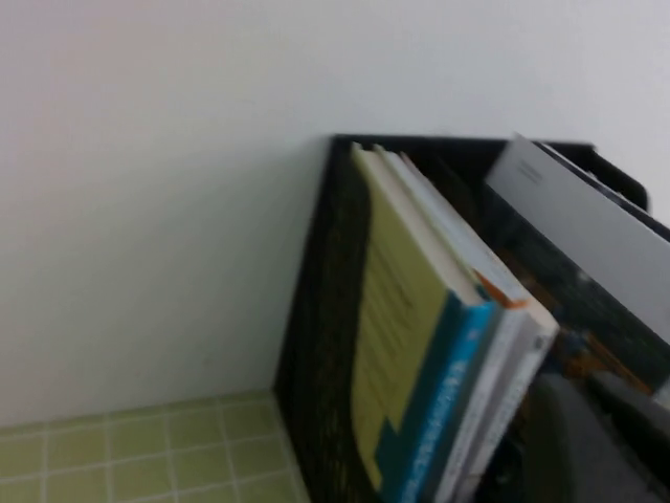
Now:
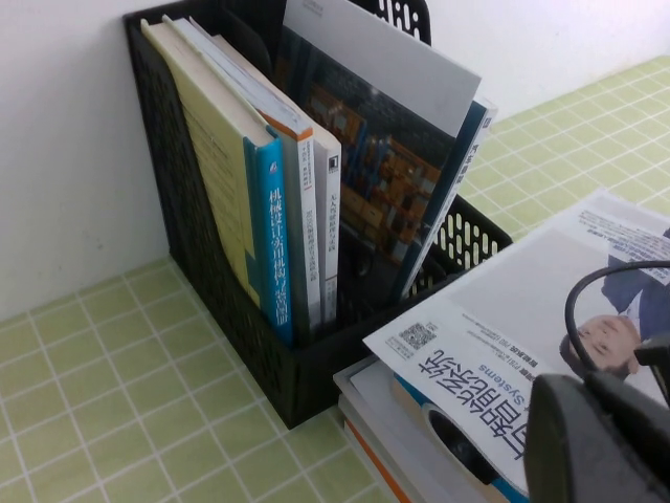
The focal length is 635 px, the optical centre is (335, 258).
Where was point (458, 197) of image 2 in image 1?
hidden
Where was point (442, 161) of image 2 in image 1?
[657, 380]
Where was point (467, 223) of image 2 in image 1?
hidden
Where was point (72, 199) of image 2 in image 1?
[201, 303]
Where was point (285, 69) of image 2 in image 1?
hidden
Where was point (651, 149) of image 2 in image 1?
out of view
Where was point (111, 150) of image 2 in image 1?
[259, 263]
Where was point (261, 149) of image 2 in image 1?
[468, 309]
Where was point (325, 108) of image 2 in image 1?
hidden
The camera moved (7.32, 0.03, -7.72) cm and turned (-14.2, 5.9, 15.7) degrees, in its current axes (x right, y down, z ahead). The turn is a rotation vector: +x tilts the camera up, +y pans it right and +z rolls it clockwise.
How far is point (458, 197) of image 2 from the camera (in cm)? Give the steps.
Same point in image 1: hidden, so can't triangulate
Estimated depth ≈ 64.6 cm
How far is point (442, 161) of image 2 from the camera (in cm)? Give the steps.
Same point in image 1: (657, 380)
Lens distortion: small
Corrected for the turn = (657, 380) rotated by (14.2, -5.9, -15.7) degrees = (578, 142)
Disparity in x = 578 − 442 = 136 px
Pixels from centre = 578 − 335 = 243 px
Depth = (focal length × move right − pixels from centre × move ahead) ÷ disparity = (635 × 7.32 − 243 × (-7.72)) ÷ 136 = (4648.2 − (-1875.96)) ÷ 136 = 6524.16 ÷ 136 = 48.0 cm
